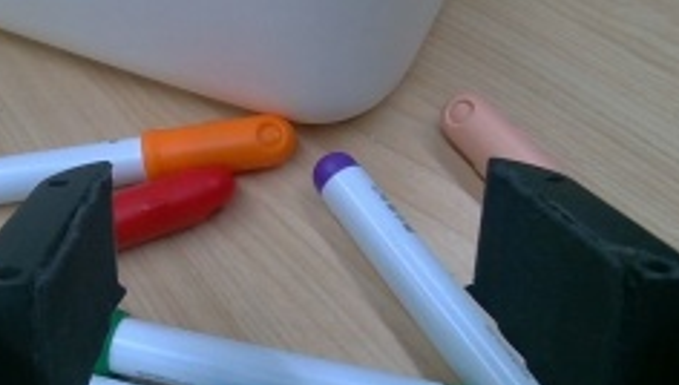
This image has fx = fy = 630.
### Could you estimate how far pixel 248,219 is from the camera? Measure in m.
0.189

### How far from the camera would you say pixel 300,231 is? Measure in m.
0.188

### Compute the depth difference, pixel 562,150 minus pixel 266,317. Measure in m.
0.039

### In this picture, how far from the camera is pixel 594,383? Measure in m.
0.079

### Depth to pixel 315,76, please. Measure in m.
0.183

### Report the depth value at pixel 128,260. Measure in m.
0.178

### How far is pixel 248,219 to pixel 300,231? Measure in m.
0.016

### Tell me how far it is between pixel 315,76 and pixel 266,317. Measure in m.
0.070

